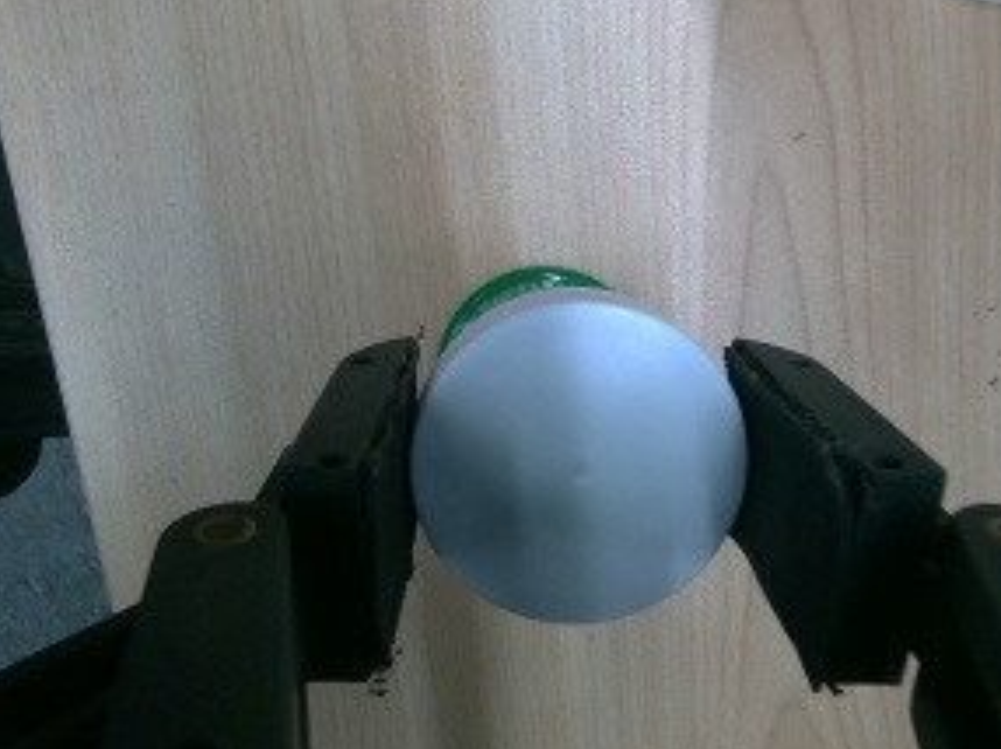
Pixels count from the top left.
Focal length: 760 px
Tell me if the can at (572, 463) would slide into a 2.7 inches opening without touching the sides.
Yep.
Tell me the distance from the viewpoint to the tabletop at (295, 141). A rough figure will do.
5 inches.
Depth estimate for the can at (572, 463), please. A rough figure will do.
3 inches.
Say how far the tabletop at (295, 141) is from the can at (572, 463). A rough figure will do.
3 inches.
